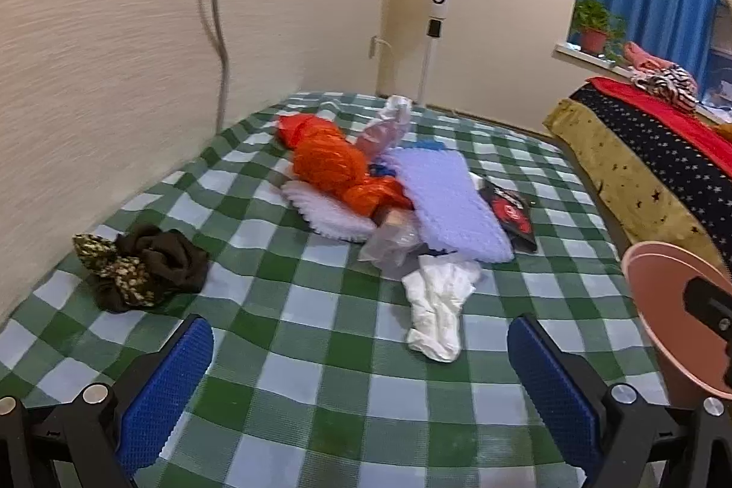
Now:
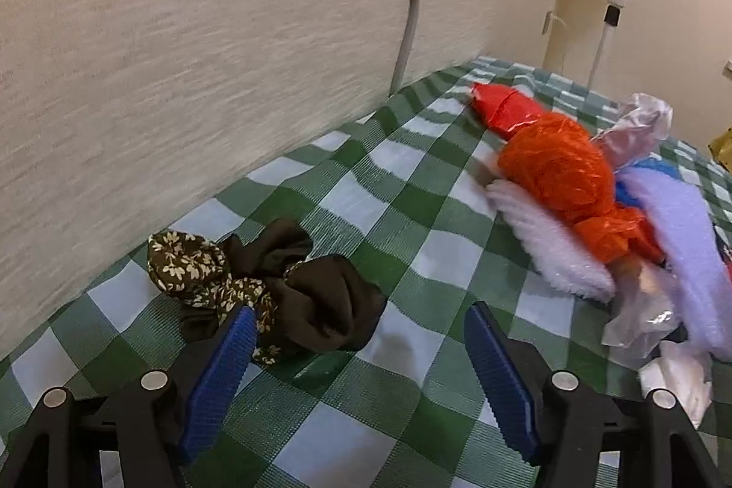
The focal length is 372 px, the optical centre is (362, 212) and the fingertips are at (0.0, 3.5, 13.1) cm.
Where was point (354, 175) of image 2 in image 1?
[188, 194]
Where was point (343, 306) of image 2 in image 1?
[179, 255]
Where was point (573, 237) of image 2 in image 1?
[340, 204]
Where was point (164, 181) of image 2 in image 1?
[70, 215]
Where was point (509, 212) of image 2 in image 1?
[294, 199]
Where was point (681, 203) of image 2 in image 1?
[433, 165]
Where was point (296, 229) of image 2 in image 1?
[154, 227]
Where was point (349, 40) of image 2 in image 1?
[170, 104]
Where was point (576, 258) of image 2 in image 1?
[340, 216]
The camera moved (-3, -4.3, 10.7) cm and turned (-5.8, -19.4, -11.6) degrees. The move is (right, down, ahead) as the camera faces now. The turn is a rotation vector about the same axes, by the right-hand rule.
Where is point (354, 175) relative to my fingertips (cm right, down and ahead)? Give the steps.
In image 1: (188, 194)
Lens distortion: too large to triangulate
Depth by eye: about 20.8 cm
Right of the camera = (x - centre x) * depth / focal length = (354 - 362) * 20.8 / 372 = -0.4 cm
Down from the camera = (y - centre y) * depth / focal length = (175 - 212) * 20.8 / 372 = -2.1 cm
Offset = (right, down, depth) - fingertips = (-0.4, -2.1, 20.8) - (0.0, 3.5, 13.1) = (-0.4, -5.6, 7.7) cm
Is that point where the fingertips would close? no
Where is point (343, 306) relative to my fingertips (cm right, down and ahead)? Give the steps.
In image 1: (179, 255)
Lens distortion: noticeable, but triangulation still works here
Corrected for the turn = (179, 255) rotated by (5.8, 19.4, 11.6) degrees = (317, 193)
Disparity in y = 193 - 306 = -113 px
Pixels from centre = 193 - 212 = -19 px
Depth = (focal length * move down - pixels from centre * move ahead) / disparity = (372 * (-4.3) - (-19) * 10.7) / (-113) = (-1599.6 - (-203.3)) / (-113) = -1396.3 / (-113) = 12.4 cm
Right of the camera = (x - centre x) * depth / focal length = (343 - 362) * 12.4 / 372 = -0.6 cm
Down from the camera = (y - centre y) * depth / focal length = (306 - 212) * 12.4 / 372 = 3.1 cm
Offset = (right, down, depth) - fingertips = (-0.6, 3.1, 12.4) - (0.0, 3.5, 13.1) = (-0.6, -0.4, -0.7) cm
Is that point where the fingertips would close? yes
